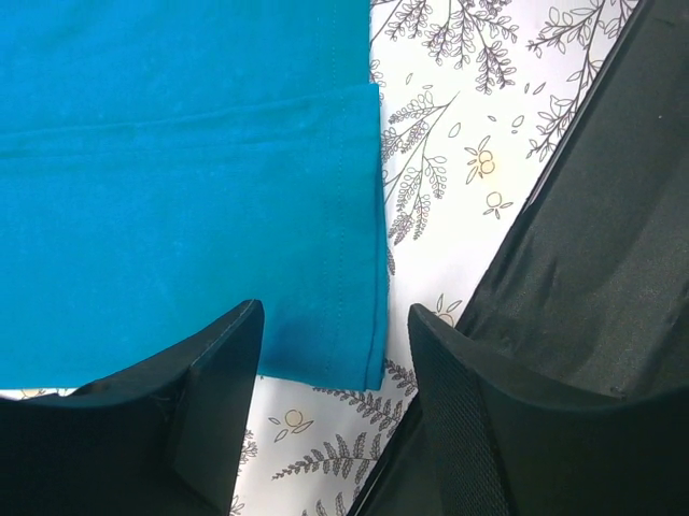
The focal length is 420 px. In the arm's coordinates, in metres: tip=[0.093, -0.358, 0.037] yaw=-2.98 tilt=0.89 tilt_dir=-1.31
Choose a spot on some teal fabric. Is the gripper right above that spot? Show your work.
Teal fabric: pixel (190, 145)
Spot straight below the gripper: (338, 307)
Gap right in the image ≈ -0.063 m
Gap up in the image ≈ 0.067 m
Image right, in the arm's axes = (cos(yaw), sin(yaw)) = (cos(-2.98), sin(-2.98)) = (-0.987, -0.161)
Image up, in the arm's axes = (-sin(yaw), cos(yaw)) = (0.161, -0.987)
Move = gap right × image right + gap up × image up = -0.063 × (-0.987, -0.161) + 0.067 × (0.161, -0.987) = (0.073, -0.056) m
Goal = tip + move = (0.093, -0.358) + (0.073, -0.056) = (0.166, -0.414) m
Distance to move = √(0.073² + (-0.056)²) = 0.092 m
Lined up (within 0.02 m)? 0.092 ≥ 0.02, so no
